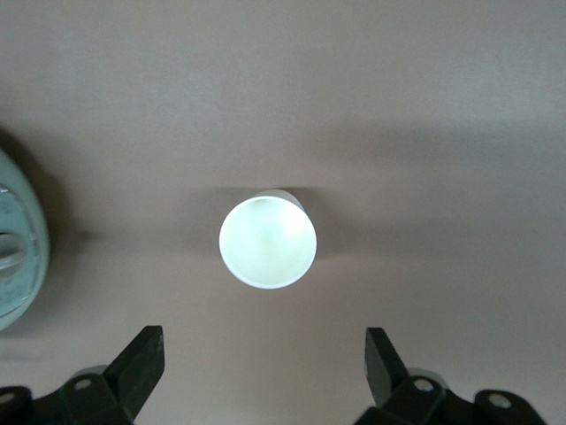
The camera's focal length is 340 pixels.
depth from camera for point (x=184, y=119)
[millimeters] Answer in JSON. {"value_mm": 324}
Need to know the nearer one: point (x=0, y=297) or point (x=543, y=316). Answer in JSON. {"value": "point (x=0, y=297)"}
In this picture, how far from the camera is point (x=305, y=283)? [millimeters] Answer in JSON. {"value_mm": 365}
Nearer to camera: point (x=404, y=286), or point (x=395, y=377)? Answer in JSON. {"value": "point (x=395, y=377)"}
